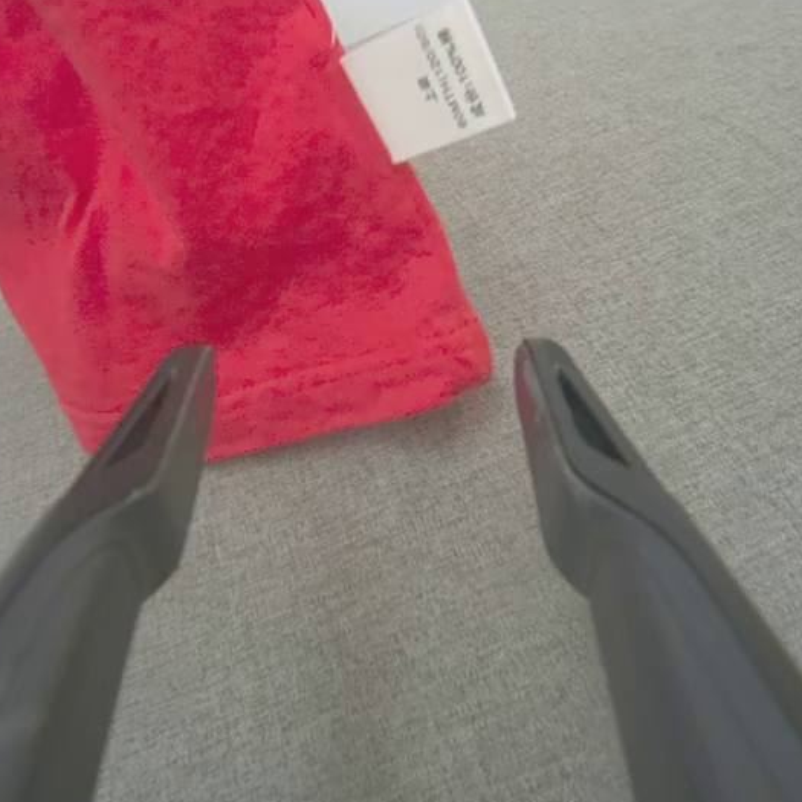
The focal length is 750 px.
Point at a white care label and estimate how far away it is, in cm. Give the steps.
Pixel: (428, 75)
Edges: (369, 111), (493, 55)
Apparent size = sqrt((493 - 369)**2 + (111 - 55)**2) = 136 px
Physical size ~ 2.9 cm
Distance = focal length * physical size / apparent size = 750 * 2.9 / 136 = 16.0 cm
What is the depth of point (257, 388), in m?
0.20
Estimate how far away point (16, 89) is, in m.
0.17
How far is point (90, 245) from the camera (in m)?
0.19
